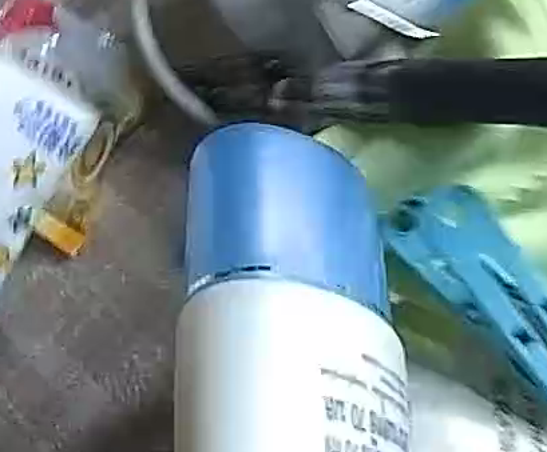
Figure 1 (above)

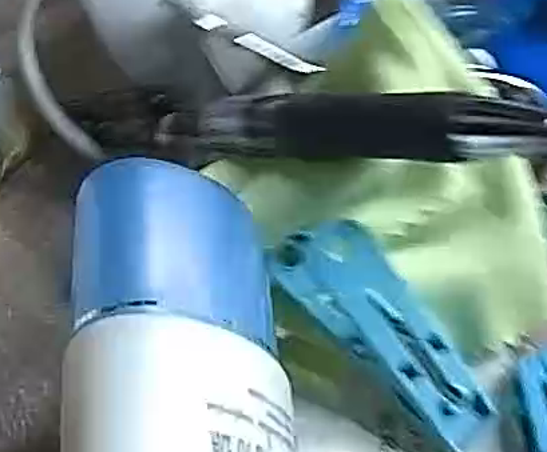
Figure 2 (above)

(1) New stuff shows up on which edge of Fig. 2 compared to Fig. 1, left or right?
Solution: Right
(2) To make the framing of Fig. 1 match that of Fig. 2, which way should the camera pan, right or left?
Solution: Right
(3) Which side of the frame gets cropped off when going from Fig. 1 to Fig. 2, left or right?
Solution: Left
